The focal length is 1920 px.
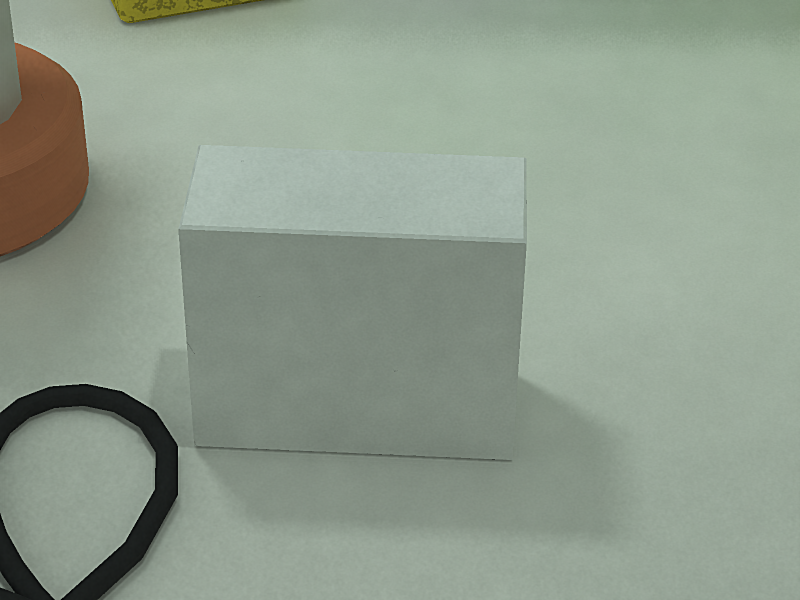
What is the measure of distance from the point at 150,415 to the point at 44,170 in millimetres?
98

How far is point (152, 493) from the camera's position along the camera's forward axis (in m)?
0.503

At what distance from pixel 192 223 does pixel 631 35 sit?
270 millimetres

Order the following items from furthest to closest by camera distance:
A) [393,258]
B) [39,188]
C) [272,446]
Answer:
[39,188]
[272,446]
[393,258]

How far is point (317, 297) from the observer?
48.8 centimetres

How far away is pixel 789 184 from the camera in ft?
2.051

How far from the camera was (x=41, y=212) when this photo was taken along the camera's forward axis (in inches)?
23.09

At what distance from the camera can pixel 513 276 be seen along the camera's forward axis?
48.1 cm

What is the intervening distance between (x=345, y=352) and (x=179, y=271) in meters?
0.103

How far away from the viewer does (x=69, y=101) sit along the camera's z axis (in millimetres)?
596

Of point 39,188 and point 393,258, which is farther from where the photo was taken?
point 39,188

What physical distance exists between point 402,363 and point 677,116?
19.8 cm

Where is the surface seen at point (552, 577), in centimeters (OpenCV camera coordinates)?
(3.9, 7.0, 48.7)

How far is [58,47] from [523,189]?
0.256 meters

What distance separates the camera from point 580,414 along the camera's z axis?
1.758 feet

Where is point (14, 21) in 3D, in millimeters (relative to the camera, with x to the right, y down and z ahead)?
(-140, -101, 701)

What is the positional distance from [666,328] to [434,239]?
117 millimetres

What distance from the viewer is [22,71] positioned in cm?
60.8

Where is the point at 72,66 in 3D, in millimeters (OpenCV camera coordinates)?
(-115, -82, 677)

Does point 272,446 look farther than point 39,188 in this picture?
No

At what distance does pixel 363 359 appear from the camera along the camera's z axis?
0.500 m

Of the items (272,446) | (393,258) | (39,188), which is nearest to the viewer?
(393,258)
